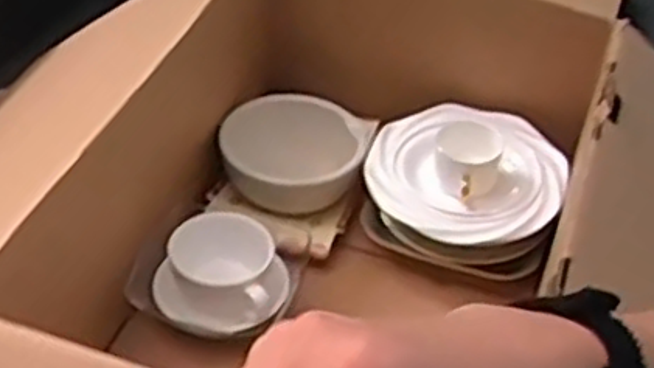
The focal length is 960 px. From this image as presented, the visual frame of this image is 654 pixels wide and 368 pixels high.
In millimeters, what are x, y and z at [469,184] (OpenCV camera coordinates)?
(152, 0, 1012)

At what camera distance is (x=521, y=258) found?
0.997m

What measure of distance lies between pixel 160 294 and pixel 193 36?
41.9 centimetres

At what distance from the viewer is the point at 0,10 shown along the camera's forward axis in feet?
4.146

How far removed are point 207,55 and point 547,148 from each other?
18.03 inches

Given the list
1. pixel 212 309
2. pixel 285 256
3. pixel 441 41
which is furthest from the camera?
pixel 441 41

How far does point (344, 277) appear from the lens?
1.067 meters

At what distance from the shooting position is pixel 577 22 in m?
1.060

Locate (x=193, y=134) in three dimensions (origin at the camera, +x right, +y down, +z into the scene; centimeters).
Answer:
(-18.3, -6.8, 133.5)

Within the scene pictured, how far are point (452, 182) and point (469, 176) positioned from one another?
0.064 feet

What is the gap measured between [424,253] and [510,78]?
27.2cm

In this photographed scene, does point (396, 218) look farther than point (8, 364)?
Yes

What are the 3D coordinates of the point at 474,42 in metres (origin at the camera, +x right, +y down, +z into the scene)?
(0.176, -0.168, 1.141)

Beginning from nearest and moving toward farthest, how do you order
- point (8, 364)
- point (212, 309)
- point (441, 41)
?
1. point (8, 364)
2. point (212, 309)
3. point (441, 41)

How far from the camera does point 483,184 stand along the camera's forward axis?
3.326 ft

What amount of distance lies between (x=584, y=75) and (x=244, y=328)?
1.668 ft

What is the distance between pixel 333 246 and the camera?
1073 mm

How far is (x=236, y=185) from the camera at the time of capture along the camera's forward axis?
1094 millimetres

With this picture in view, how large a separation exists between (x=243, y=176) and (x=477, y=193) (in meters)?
0.264

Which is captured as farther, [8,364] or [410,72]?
[410,72]

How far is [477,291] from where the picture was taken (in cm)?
103.7

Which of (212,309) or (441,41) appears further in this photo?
(441,41)

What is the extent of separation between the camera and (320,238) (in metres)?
1.057
